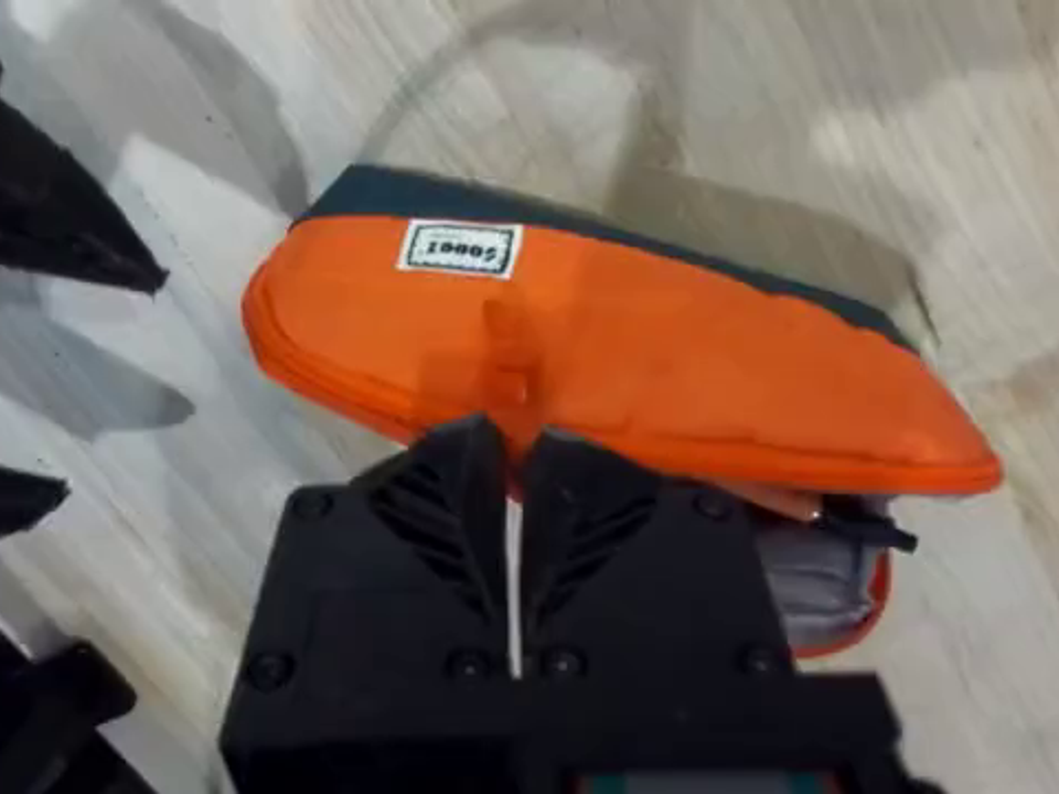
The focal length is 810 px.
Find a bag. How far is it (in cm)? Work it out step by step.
Position in the image: (607, 362)
Edges: (255, 274), (976, 426)
Span in pixels = √((976 - 255)² + (426 - 274)²) = 737 px
Actual span ≈ 22.1 cm
Distance = focal length × actual span / span in pixels = 810 × 22.1 / 737 = 24.3 cm
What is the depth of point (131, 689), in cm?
41.3
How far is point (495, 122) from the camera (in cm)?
27.7
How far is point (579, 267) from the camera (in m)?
0.246
